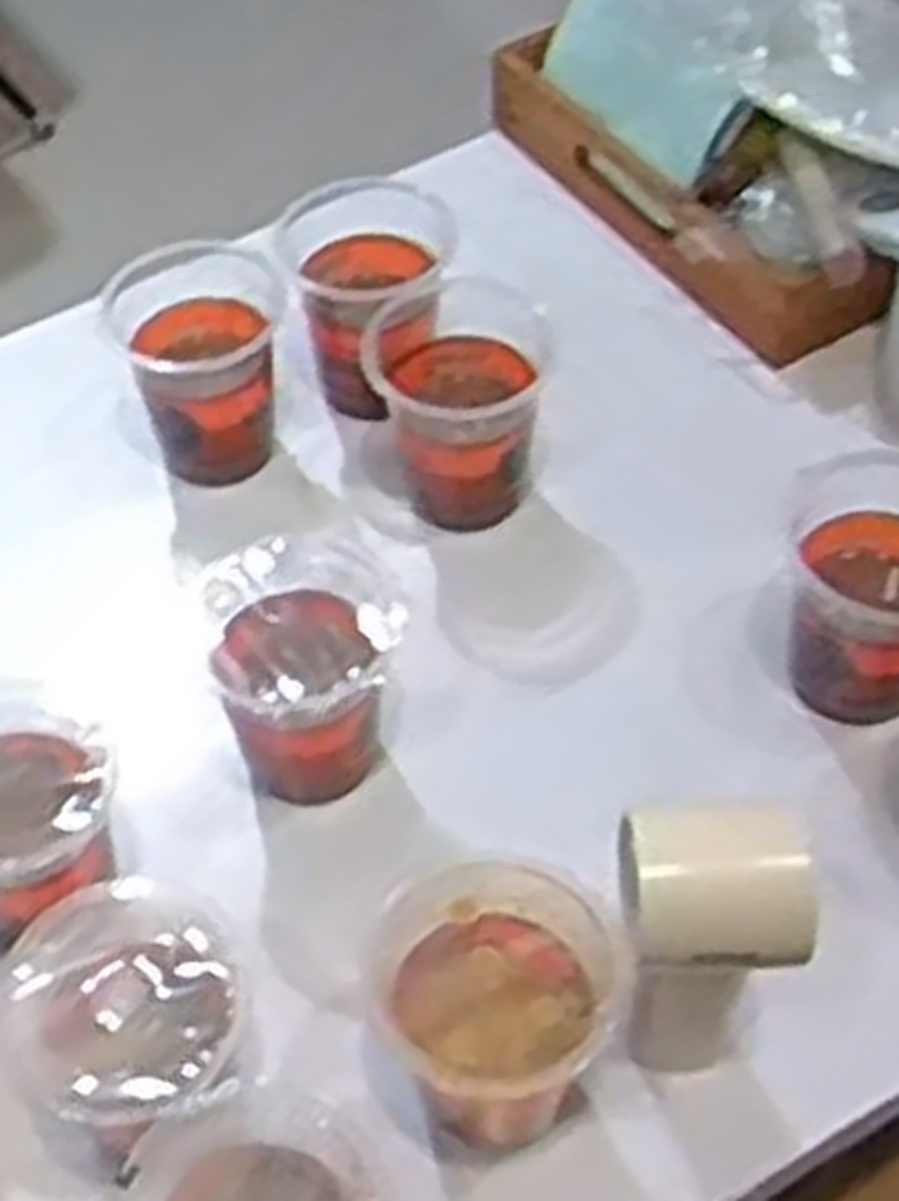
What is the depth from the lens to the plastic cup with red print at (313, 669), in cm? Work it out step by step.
Edge pixels: (301, 533), (301, 806)
Physical size across the line of sight ≈ 11.8 cm
Size in the image = 806 − 533 = 273 px
Focal length ≈ 1730 px
Depth = focal length × physical size / size in the image = 1730 × 11.8 / 273 = 74.8 cm
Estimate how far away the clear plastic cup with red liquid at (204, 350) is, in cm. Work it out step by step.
Edge pixels: (194, 240), (194, 487)
Physical size across the line of sight ≈ 12.4 cm
Size in the image = 487 − 240 = 247 px
Depth = focal length × physical size / size in the image = 1730 × 12.4 / 247 = 86.9 cm
